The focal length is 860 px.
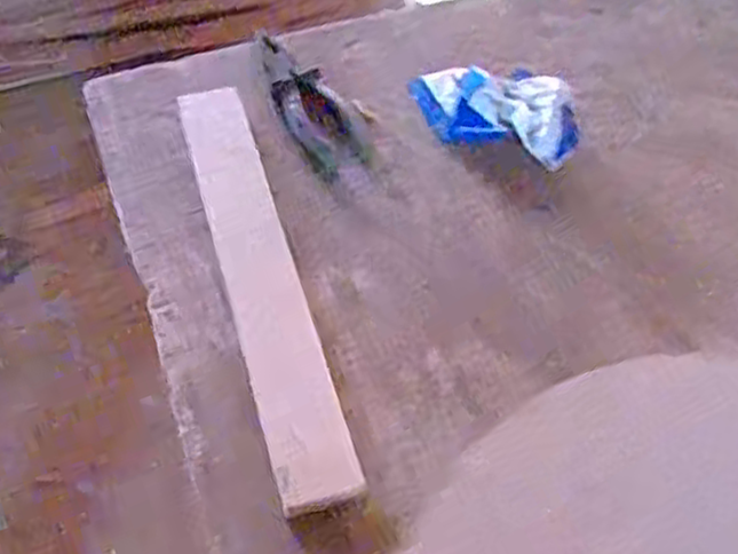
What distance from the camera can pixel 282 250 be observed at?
0.665 m

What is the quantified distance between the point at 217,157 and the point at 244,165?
22 millimetres

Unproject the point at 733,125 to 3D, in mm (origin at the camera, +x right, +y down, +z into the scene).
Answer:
(319, -133, 750)

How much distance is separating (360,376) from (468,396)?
3.01 inches

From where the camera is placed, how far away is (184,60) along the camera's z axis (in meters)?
0.757

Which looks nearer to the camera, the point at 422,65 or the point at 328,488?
the point at 328,488

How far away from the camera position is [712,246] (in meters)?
0.675

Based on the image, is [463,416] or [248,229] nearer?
[463,416]

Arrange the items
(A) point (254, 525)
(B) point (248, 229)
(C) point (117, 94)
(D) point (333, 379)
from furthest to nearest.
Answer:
(C) point (117, 94) > (B) point (248, 229) > (D) point (333, 379) > (A) point (254, 525)

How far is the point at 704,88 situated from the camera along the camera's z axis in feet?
2.528

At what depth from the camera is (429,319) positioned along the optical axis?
2.046 feet

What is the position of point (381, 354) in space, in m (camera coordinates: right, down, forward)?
(0.009, 0.055, 0.610)

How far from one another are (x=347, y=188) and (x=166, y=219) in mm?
145

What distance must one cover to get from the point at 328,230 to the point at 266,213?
0.054 metres

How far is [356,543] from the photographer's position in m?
0.518

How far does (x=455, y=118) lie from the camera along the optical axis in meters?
0.715

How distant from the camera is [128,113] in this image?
0.730 metres

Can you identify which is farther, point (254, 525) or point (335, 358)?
point (335, 358)

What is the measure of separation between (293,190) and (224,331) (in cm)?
14.7

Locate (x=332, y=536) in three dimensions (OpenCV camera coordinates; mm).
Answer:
(-22, 157, 522)

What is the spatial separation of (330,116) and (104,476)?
1.146 ft

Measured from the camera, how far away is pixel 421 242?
2.189ft

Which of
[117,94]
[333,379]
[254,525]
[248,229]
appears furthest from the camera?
[117,94]
